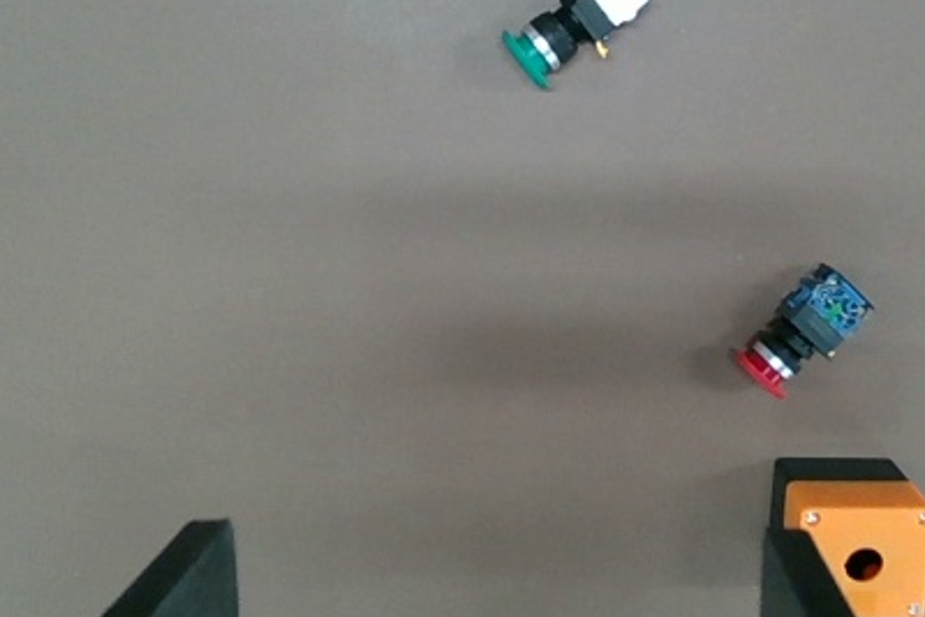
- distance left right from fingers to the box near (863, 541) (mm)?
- Right by 182 mm.
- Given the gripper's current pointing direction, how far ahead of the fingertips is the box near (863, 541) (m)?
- 0.320 m.
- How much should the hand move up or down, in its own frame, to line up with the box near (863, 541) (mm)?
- Down by 160 mm.
